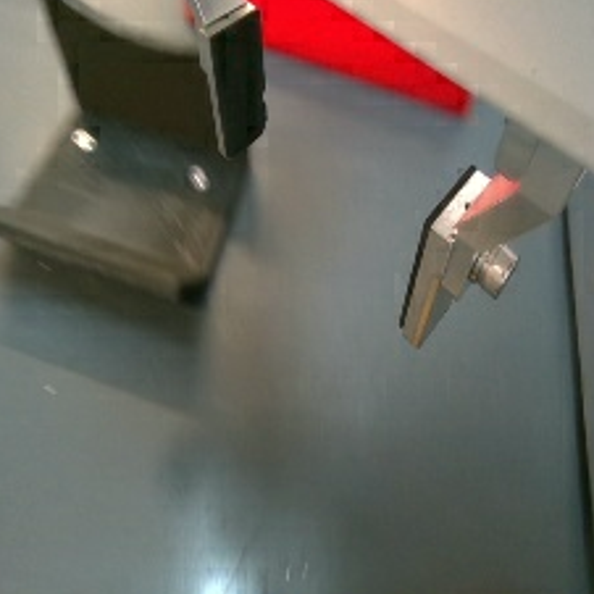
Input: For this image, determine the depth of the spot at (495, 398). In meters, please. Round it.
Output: 0.21 m
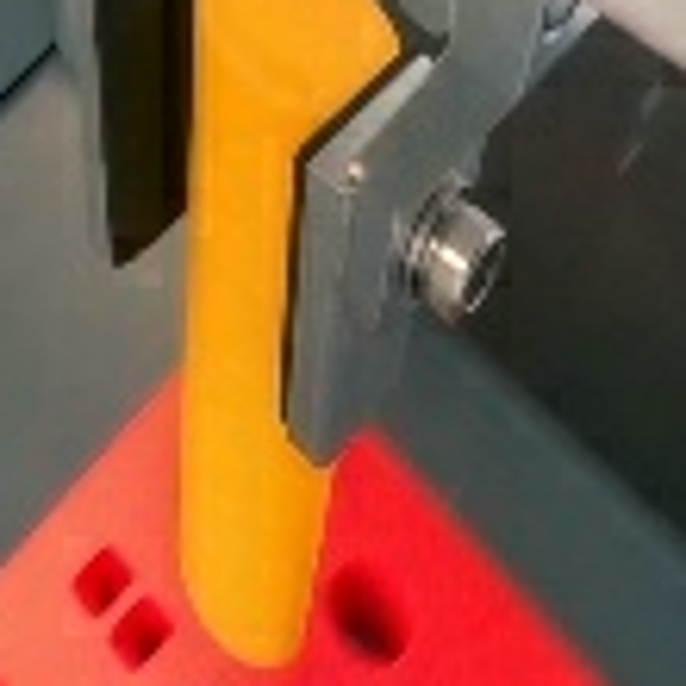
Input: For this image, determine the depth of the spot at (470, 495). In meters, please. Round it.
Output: 0.48 m
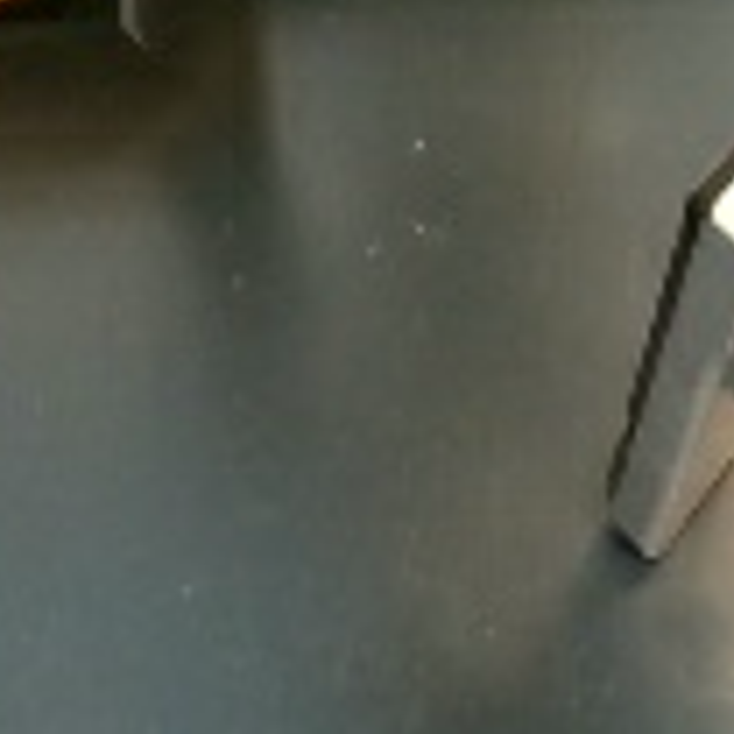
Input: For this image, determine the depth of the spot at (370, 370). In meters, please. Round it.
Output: 0.15 m
